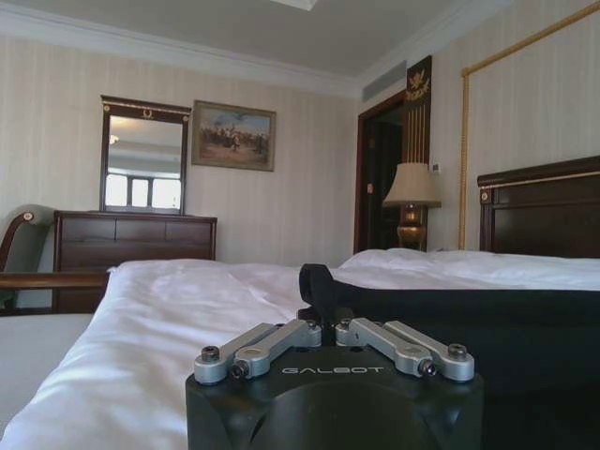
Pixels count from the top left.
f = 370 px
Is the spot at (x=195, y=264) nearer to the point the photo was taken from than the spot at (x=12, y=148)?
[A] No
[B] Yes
B
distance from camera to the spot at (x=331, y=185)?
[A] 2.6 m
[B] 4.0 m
B
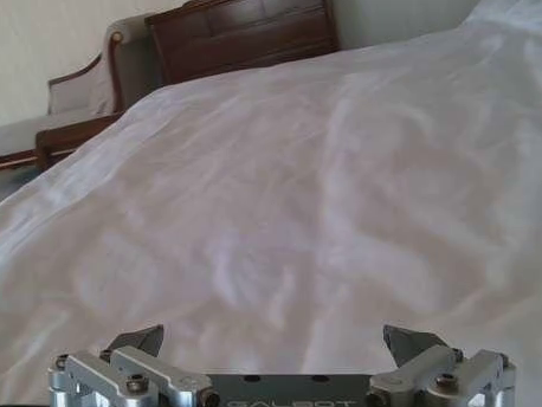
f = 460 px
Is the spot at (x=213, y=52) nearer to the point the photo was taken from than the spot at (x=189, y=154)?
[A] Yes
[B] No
B
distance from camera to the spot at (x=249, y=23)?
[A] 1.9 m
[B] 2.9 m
B
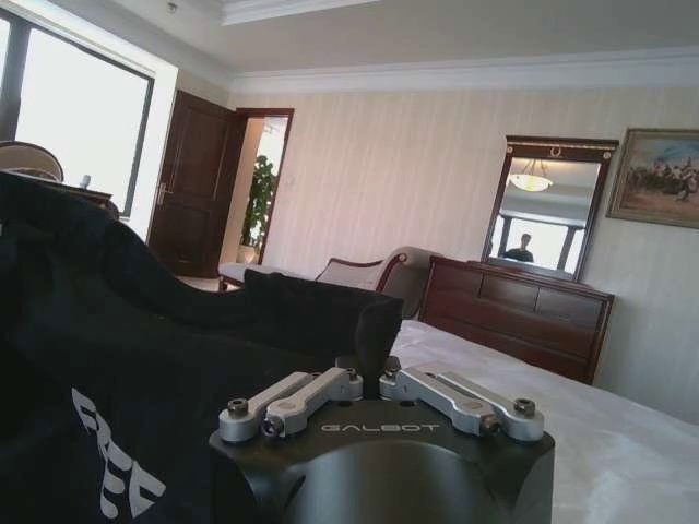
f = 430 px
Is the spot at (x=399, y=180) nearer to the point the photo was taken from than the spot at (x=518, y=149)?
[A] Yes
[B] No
B
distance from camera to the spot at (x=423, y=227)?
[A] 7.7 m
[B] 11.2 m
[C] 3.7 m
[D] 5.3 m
C
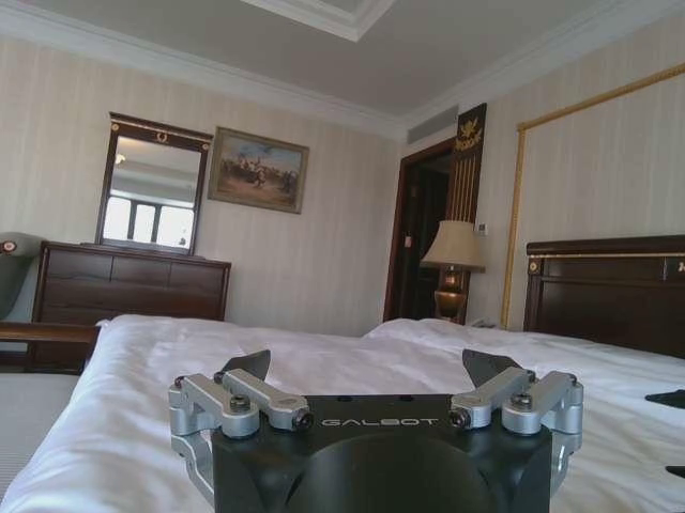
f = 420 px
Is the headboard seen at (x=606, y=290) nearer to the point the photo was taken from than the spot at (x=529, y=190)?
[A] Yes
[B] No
A
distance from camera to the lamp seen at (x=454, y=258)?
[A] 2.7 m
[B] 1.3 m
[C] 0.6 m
A
